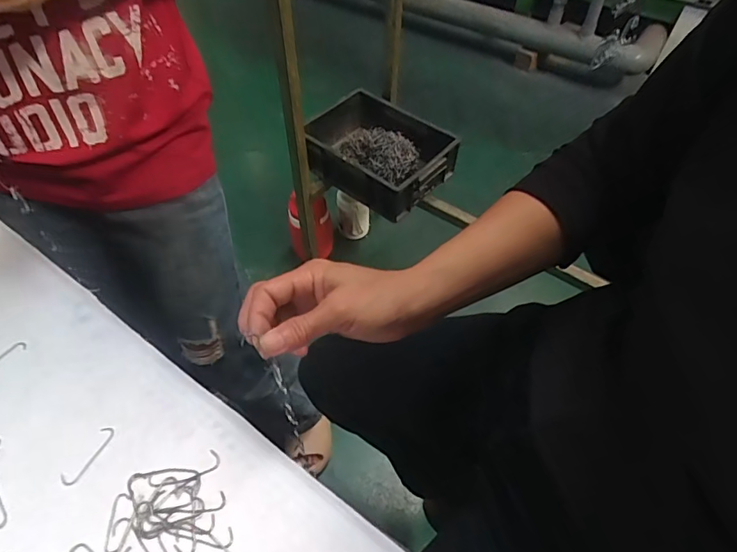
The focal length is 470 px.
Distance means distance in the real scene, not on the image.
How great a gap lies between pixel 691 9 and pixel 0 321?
8.537ft

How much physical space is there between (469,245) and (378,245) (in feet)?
4.00

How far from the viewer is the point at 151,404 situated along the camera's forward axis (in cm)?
37.9

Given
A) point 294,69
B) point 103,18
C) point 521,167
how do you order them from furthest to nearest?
point 521,167 > point 294,69 > point 103,18

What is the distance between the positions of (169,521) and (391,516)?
0.81 meters

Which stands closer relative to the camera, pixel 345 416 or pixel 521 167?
pixel 345 416

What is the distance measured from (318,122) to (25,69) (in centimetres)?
78.4

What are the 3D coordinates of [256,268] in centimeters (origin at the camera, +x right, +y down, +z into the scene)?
(-35.7, -2.6, 151.2)

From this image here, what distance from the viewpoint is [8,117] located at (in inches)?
18.57

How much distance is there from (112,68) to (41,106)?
80 millimetres

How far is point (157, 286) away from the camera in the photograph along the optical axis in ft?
2.15

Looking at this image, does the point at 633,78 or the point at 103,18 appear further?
the point at 633,78

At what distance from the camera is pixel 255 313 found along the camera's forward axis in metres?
0.31

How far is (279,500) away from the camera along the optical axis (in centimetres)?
33.4

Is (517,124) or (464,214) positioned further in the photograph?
(517,124)

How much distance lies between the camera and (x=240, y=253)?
150.1 centimetres

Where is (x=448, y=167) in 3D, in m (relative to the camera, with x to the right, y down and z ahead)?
(0.196, -0.269, 1.166)

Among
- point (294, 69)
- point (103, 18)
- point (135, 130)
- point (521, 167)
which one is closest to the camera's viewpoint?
point (103, 18)

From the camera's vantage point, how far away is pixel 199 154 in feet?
2.03

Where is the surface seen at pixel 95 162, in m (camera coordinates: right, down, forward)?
(-0.313, -0.130, 0.541)

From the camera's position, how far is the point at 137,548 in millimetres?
316

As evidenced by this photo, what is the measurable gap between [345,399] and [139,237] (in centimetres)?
35.7

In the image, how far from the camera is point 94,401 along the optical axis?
382 mm
